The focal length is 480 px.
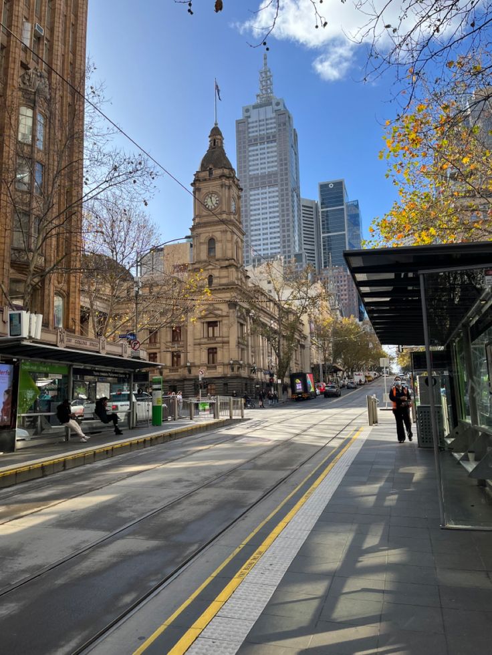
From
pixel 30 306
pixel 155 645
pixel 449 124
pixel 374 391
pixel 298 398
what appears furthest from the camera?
pixel 374 391

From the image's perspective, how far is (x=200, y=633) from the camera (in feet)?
11.9

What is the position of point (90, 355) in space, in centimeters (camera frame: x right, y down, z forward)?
(-514, 93, 1591)

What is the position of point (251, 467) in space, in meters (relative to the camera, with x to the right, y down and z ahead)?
(0.12, 3.26, 11.16)

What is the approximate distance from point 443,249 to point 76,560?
5388 millimetres

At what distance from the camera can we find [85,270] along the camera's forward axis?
69.3ft

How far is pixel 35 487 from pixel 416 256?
28.9 ft

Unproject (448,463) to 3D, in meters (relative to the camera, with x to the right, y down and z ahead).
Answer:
(4.31, 2.89, 10.25)

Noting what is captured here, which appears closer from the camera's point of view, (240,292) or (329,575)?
(329,575)

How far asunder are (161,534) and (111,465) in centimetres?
692

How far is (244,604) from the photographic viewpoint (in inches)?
161

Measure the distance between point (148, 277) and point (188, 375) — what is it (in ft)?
52.4

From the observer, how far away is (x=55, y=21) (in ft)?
87.7

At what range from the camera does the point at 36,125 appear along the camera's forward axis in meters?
23.8

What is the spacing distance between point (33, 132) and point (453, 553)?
25.4m

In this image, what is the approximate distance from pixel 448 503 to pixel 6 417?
1154 centimetres

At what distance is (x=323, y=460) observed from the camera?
11.6 m

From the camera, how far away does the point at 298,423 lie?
22.7m

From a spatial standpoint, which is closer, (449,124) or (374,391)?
(449,124)

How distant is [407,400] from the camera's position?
13820mm

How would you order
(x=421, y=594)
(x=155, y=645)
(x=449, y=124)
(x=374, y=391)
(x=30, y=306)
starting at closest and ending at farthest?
1. (x=155, y=645)
2. (x=421, y=594)
3. (x=449, y=124)
4. (x=30, y=306)
5. (x=374, y=391)

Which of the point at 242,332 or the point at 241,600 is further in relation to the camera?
the point at 242,332

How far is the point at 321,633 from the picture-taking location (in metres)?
3.53
